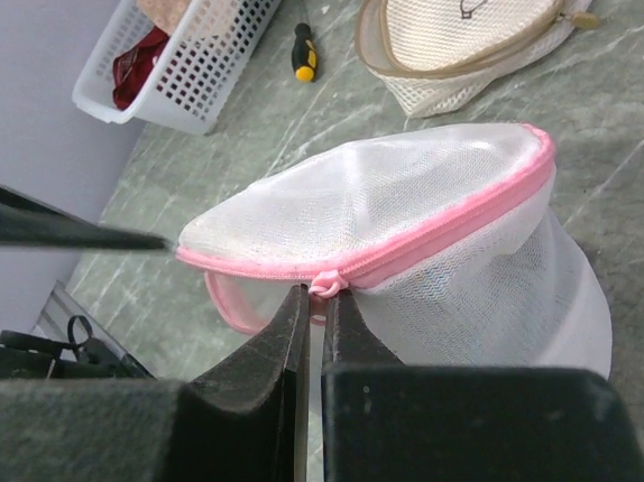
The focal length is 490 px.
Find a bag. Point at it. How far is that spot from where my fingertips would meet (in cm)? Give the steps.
Where the fingertips would meet: at (325, 300), depth: about 14.9 cm
Bag: at (452, 28), depth: about 36.9 cm
Forward = object depth - fingertip depth = 36.9 - 14.9 = 22.0 cm
Right of the fingertips: about 8.8 cm
Down from the fingertips: about -17.9 cm
Distance = sqrt(forward^2 + right^2 + down^2) = sqrt(22.0^2 + 8.8^2 + (-17.9)^2) = 29.7 cm
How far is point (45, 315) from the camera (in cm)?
71.3
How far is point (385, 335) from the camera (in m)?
0.150
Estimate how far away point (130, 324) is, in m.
0.553
